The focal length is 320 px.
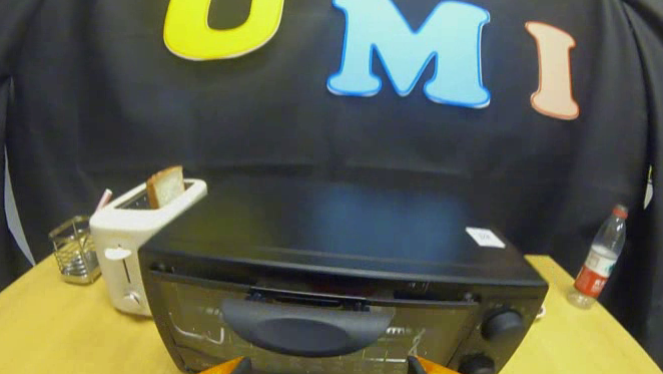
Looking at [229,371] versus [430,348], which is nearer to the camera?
[229,371]

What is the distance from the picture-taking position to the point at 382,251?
0.230m

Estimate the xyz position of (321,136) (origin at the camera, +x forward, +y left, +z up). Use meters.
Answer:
(0.684, 0.020, 0.124)

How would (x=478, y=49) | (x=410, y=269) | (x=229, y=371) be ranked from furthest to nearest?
(x=478, y=49)
(x=410, y=269)
(x=229, y=371)

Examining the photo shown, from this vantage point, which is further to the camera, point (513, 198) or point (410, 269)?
point (513, 198)

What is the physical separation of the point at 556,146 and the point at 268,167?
710 millimetres

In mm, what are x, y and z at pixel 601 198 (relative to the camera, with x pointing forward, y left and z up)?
(670, -757, 3)

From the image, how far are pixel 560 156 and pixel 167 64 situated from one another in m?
0.984

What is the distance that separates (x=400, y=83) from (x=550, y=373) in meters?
0.659

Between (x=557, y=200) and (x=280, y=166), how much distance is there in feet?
2.338

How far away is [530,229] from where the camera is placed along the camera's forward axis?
0.731 metres

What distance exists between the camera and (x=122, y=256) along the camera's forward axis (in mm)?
295

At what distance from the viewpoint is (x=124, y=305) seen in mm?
322

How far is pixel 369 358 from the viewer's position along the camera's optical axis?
0.217 metres

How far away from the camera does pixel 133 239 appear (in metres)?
0.296

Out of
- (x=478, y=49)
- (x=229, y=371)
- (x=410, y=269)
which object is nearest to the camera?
(x=229, y=371)

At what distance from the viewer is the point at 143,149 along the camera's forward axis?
668 millimetres

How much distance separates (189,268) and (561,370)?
0.451m

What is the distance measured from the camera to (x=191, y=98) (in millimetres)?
648

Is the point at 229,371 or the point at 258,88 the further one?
the point at 258,88

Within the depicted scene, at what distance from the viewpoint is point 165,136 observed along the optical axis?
2.182 ft

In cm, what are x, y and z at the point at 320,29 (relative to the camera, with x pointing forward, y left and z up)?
(62.5, 2.4, 39.8)

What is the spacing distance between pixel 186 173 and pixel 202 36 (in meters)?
0.370
